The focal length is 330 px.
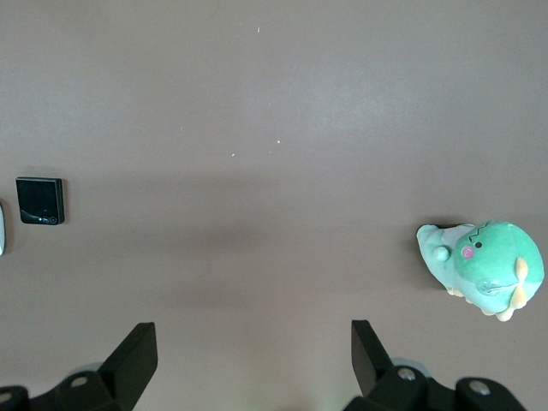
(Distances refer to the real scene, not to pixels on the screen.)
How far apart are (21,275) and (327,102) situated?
650mm

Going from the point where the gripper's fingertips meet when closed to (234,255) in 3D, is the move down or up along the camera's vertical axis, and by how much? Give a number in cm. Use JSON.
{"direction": "down", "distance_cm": 2.9}

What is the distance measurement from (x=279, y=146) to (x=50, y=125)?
39.7 centimetres

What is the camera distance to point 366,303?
0.616m

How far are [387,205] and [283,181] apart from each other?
18.6cm

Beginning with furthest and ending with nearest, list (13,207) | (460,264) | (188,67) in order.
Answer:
(13,207) → (188,67) → (460,264)

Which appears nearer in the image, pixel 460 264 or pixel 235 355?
pixel 460 264

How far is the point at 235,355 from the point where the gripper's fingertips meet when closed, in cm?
54.2

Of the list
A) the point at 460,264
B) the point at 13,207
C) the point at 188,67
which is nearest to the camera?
the point at 460,264

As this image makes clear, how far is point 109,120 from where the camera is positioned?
562mm

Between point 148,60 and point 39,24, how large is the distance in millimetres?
183

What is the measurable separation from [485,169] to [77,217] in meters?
0.725

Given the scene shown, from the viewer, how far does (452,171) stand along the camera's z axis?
22.13 inches

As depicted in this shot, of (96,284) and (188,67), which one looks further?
(96,284)

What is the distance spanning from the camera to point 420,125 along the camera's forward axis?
54.8 cm

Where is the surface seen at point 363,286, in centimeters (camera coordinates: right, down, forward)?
(16.1, 14.7, 61.0)

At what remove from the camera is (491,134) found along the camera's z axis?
0.547 meters

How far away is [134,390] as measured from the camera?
0.129m

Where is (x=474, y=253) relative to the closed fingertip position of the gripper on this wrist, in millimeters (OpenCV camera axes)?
(276, 3, 275)

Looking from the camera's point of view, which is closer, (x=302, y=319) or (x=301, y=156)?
(x=301, y=156)

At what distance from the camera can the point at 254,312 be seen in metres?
0.627

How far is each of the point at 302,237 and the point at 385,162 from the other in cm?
19.3

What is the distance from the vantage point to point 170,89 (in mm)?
549

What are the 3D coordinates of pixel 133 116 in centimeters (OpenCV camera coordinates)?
(-24.3, -15.4, 56.0)

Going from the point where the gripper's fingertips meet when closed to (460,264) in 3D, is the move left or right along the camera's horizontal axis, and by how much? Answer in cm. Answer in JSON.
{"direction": "right", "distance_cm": 26.7}

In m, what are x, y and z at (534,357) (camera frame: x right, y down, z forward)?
(0.494, 0.288, 0.628)

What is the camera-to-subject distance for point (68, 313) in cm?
64.0
